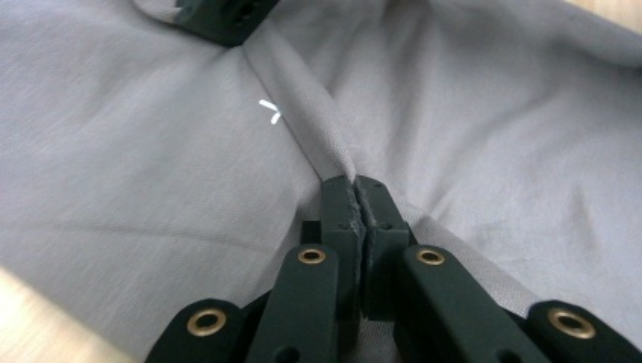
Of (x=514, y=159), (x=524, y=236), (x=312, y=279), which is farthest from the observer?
(x=514, y=159)

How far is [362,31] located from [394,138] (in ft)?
0.219

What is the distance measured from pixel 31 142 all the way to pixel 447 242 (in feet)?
0.422

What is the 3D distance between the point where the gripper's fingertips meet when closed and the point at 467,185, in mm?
54

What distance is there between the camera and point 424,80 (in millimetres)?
161

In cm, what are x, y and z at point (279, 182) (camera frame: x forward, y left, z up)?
(10.1, 1.3, 0.0)

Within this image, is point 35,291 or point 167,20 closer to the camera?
point 35,291

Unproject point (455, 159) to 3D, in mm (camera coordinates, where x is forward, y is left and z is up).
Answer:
(141, -57, 10)

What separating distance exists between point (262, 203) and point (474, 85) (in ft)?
0.442

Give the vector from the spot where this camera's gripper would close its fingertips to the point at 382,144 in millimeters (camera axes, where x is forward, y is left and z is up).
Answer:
(22, -15, 23)

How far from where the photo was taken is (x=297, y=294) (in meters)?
0.061

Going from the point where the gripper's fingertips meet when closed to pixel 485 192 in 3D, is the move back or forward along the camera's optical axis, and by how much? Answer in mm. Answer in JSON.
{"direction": "forward", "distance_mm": 20}

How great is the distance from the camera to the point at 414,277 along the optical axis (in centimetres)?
6.5

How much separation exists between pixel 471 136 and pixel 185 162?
12.4 centimetres

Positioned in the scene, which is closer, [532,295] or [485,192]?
[532,295]

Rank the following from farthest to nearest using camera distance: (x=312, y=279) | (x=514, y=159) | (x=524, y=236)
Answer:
(x=514, y=159)
(x=524, y=236)
(x=312, y=279)

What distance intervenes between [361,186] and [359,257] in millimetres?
24

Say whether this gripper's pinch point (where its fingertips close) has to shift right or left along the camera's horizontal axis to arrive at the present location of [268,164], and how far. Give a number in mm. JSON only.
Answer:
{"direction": "left", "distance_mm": 26}

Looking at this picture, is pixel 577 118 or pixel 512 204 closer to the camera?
pixel 512 204

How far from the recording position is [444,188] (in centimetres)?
13.0

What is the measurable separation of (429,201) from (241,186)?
0.070 meters

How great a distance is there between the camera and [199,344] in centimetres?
5.3

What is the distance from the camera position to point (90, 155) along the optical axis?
9.0 centimetres

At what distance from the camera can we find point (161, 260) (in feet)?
0.272

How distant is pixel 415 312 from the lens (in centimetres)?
6.5

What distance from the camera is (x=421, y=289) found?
6.2cm

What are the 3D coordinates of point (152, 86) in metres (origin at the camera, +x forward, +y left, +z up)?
(0.103, 0.053, 0.030)
